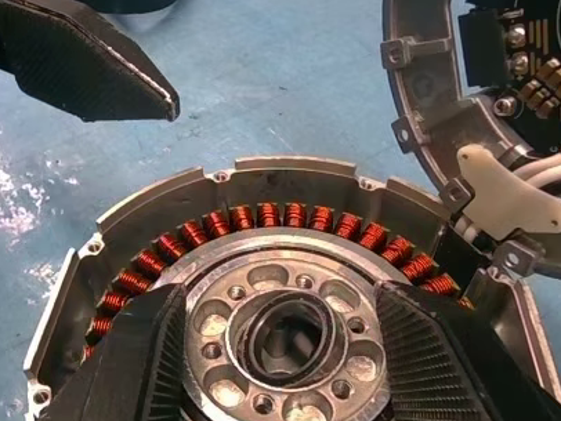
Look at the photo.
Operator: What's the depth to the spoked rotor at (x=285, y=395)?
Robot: 98 millimeters.
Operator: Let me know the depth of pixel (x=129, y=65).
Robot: 113 millimeters.
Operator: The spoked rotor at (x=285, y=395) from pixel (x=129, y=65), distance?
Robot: 73 millimeters.
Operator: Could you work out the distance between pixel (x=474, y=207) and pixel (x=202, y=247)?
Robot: 57 millimeters.
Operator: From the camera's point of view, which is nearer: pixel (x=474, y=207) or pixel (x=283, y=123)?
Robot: Pixel (x=474, y=207).
